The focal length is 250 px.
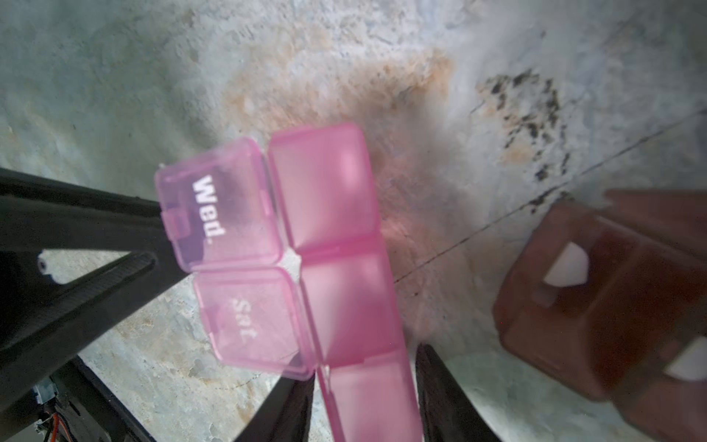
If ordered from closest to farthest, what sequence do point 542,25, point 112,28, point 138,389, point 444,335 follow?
1. point 542,25
2. point 444,335
3. point 112,28
4. point 138,389

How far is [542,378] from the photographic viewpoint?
0.083 m

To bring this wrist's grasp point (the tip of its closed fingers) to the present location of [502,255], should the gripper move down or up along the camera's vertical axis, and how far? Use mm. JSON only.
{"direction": "up", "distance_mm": 40}

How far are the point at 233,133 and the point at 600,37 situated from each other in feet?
0.406

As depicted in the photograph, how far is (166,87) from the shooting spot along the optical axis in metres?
0.115

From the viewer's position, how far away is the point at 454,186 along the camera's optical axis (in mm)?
81

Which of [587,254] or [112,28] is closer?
[587,254]

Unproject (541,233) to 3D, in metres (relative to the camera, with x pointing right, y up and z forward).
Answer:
(0.053, -0.004, 0.072)

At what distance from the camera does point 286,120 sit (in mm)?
97

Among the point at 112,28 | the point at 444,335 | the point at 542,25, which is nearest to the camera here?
the point at 542,25

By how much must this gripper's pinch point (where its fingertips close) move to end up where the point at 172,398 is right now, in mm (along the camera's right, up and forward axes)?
(-127, -63, 72)

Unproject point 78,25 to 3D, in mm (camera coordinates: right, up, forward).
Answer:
(-146, 93, 128)

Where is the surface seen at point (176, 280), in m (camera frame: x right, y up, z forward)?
(-0.071, -0.023, 0.096)

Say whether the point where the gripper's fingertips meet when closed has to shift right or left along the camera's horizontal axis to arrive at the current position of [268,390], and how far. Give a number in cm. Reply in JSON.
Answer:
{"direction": "left", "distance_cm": 4.9}

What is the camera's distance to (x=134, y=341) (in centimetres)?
16.9

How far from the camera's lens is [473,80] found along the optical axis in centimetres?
7.3

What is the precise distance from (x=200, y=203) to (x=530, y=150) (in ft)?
0.315

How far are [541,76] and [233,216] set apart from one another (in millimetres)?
92

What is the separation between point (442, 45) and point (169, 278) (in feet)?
0.395

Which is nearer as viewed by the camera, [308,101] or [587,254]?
[587,254]

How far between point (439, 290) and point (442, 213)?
0.086 ft

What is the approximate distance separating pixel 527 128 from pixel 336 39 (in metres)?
0.067

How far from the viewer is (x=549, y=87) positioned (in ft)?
0.222

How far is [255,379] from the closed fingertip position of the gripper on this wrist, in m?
0.076

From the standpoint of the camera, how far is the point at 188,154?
119 millimetres

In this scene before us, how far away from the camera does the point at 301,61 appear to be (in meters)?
0.090
